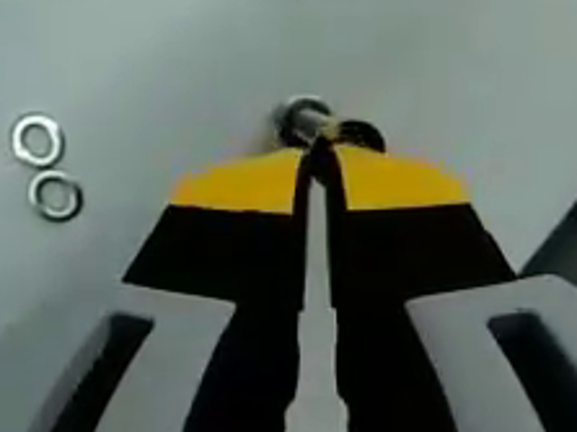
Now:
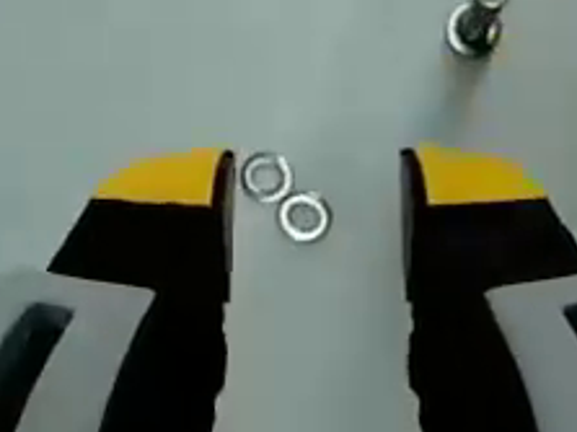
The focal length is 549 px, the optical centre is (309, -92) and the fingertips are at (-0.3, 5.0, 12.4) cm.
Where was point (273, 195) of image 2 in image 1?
[38, 161]
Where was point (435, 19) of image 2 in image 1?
[272, 89]
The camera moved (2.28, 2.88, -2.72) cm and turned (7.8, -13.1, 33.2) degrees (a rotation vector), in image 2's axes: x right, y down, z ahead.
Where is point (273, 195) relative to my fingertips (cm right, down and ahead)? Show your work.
Same point in image 1: (38, 161)
Lens distortion: too large to triangulate
Depth ~ 18.2 cm
Right of the camera ~ -1.3 cm
Down from the camera ~ 10.6 cm
Offset = (right, down, depth) - fingertips = (-1.3, 10.6, 18.2) - (-0.3, 5.0, 12.4) = (-1.0, 5.6, 5.8) cm
If I closed now, would that point be between the fingertips? no
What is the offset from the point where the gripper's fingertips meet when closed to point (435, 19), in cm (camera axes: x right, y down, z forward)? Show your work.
Same point in image 1: (272, 89)
Lens distortion: small
Without the rotation = (272, 89) rotated by (-7.8, 13.1, -33.2) degrees = (531, 132)
Parallax in y = 132 - 19 = 113 px
Pixels from centre = 132 - (-92) = 224 px
Depth = (focal length * move down - pixels from centre * move ahead) / parallax = (549 * 2.88 - 224 * (-2.72)) / 113 = (1581.12 - (-609.28)) / 113 = 2190.4 / 113 = 19.4 cm
Right of the camera ~ 4.6 cm
Down from the camera ~ 4.0 cm
Offset = (right, down, depth) - fingertips = (4.6, 4.0, 19.4) - (-0.3, 5.0, 12.4) = (4.9, -1.0, 7.0) cm
If I closed now, would that point be between the fingertips? no
